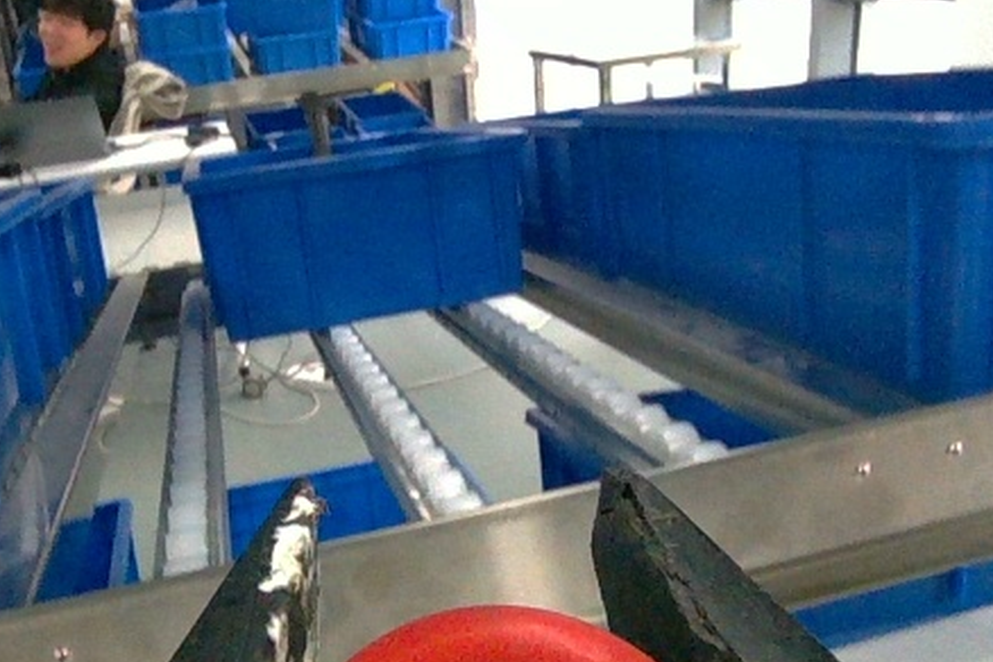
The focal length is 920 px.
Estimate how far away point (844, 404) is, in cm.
52.9
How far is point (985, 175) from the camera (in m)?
0.50
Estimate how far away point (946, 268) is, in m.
0.52
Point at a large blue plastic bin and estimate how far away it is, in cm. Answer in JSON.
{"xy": [391, 225], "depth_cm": 93.3}
